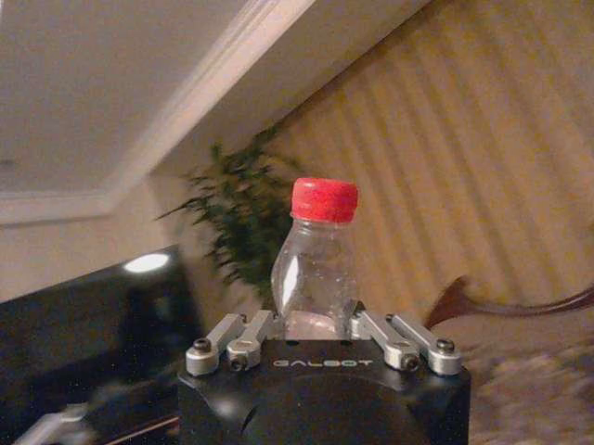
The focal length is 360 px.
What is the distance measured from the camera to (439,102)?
81.00 inches

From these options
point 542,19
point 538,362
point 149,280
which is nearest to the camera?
point 538,362

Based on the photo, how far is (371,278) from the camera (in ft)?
8.01

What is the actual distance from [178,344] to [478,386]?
5.739 ft

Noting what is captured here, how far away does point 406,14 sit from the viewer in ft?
6.55

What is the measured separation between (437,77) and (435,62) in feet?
0.28

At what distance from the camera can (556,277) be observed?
180.1 cm

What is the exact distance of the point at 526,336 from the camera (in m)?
1.35

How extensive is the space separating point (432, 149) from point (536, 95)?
0.55 metres

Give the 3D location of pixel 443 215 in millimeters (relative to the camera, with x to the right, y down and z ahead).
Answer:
(873, -56, 2103)

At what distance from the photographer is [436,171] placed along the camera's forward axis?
2100mm

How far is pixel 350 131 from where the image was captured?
2.43 m

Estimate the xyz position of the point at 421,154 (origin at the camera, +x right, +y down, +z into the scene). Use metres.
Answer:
(0.763, -0.420, 2.142)

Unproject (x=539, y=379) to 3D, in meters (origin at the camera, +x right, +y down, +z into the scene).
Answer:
(0.809, 0.507, 1.178)

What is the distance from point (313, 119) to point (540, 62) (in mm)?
1370

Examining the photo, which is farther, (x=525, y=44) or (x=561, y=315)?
(x=525, y=44)

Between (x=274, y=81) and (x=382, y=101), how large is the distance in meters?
0.69

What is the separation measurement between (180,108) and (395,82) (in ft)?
4.43

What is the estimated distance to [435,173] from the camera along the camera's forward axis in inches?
82.74

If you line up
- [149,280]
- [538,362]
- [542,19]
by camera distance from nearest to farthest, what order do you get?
[538,362] < [542,19] < [149,280]

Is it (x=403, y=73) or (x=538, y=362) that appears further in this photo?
(x=403, y=73)

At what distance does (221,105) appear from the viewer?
2.19m
